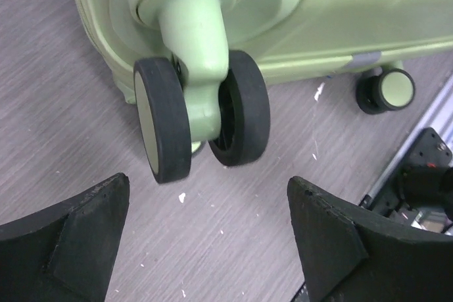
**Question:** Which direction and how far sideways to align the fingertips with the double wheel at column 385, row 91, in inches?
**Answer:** Right 8.9 inches

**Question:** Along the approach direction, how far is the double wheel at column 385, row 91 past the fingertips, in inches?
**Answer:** 8.0 inches

